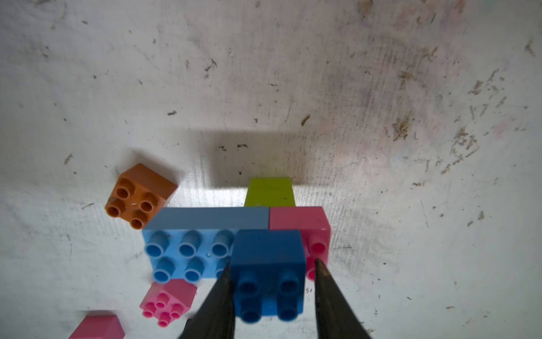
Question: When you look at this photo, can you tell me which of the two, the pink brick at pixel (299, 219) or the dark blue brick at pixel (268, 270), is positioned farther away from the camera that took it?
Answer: the pink brick

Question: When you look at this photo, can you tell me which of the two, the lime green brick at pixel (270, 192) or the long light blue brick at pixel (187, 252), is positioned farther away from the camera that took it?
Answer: the lime green brick

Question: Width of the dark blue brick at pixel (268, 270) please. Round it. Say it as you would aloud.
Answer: three centimetres

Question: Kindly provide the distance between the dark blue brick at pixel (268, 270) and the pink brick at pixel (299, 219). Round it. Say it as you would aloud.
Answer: three centimetres

